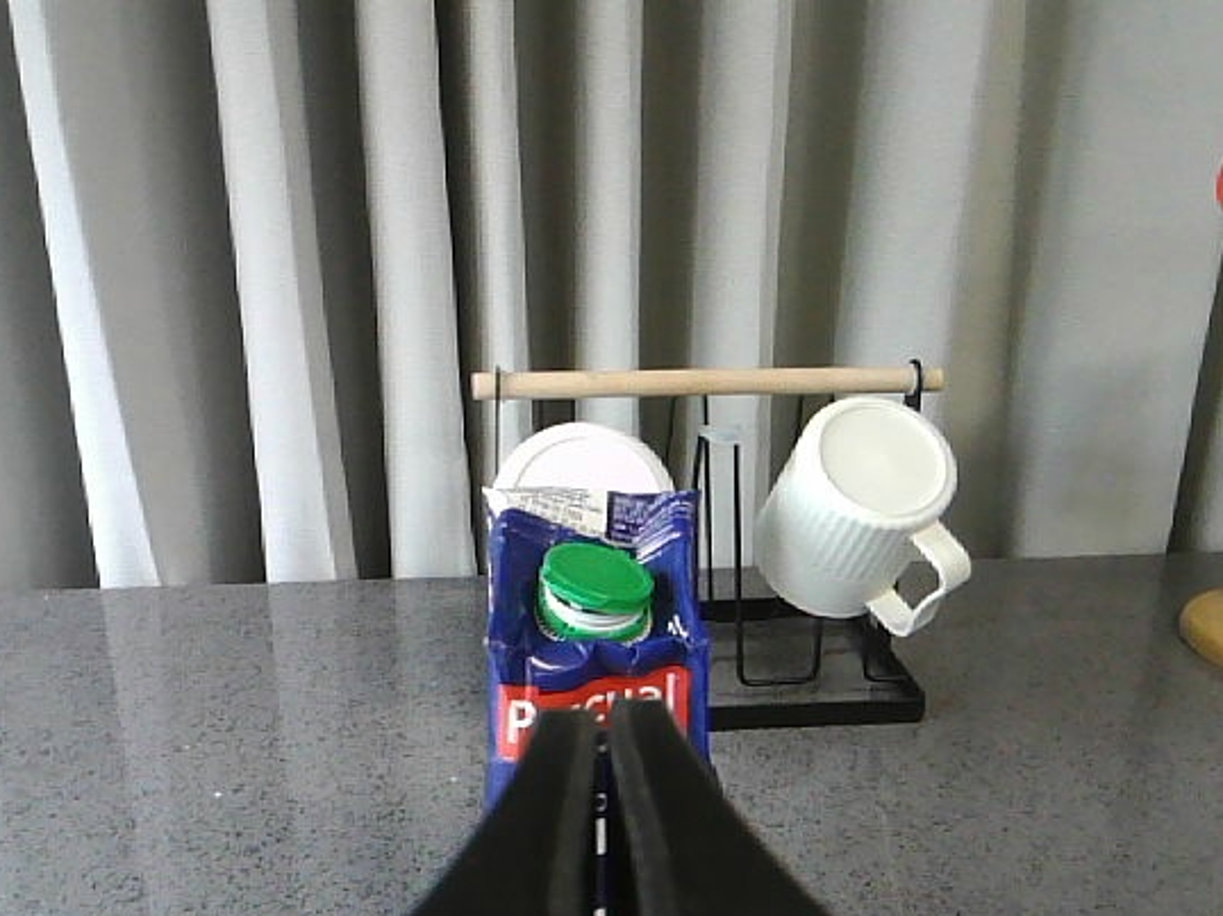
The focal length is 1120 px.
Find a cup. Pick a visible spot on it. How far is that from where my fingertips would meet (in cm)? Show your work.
Where the fingertips would meet: pixel (621, 818), depth: about 11.6 cm
Cup: pixel (855, 505), depth: about 51.8 cm
Forward = object depth - fingertip depth = 51.8 - 11.6 = 40.2 cm
Right of the fingertips: about 10.7 cm
Down from the fingertips: about -3.0 cm
Straight-line distance = sqrt(forward^2 + right^2 + down^2) = sqrt(40.2^2 + 10.7^2 + (-3.0)^2) = 41.7 cm
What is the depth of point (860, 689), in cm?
61.7
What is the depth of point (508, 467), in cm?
51.1
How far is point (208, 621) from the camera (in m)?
0.69
